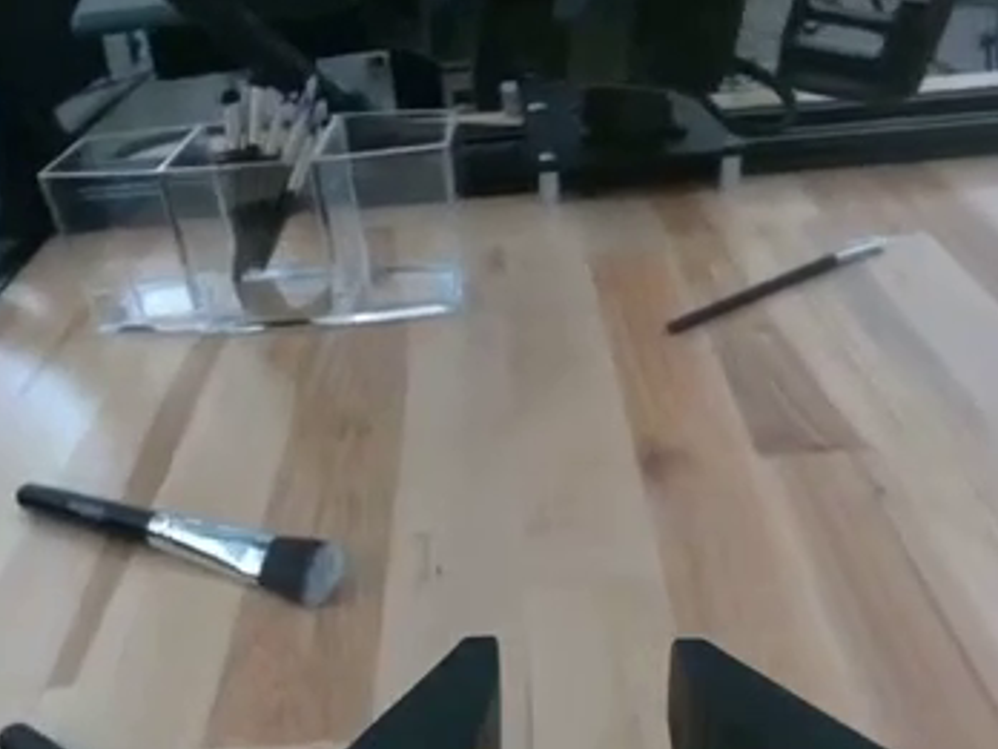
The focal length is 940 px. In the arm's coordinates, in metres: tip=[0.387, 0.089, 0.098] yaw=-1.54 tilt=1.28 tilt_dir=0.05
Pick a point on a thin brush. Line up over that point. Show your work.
Thin brush: pixel (775, 285)
Where the gripper would land: below the image
Gap right in the image ≈ 0.113 m
Gap up in the image ≈ 0.334 m
Image right, in the arm's axes = (cos(yaw), sin(yaw)) = (cos(-1.54), sin(-1.54)) = (0.031, -1.000)
Image up, in the arm's axes = (-sin(yaw), cos(yaw)) = (1.000, 0.031)
Move = gap right × image right + gap up × image up = 0.113 × (0.031, -1.000) + 0.334 × (1.000, 0.031) = (0.338, -0.103) m
New position = tip + move = (0.387, 0.089) + (0.338, -0.103) = (0.725, -0.014) m
Distance to move = √(0.338² + (-0.103)²) = 0.353 m
Already lined up (within 0.02 m)? 0.353 ≥ 0.02, so no
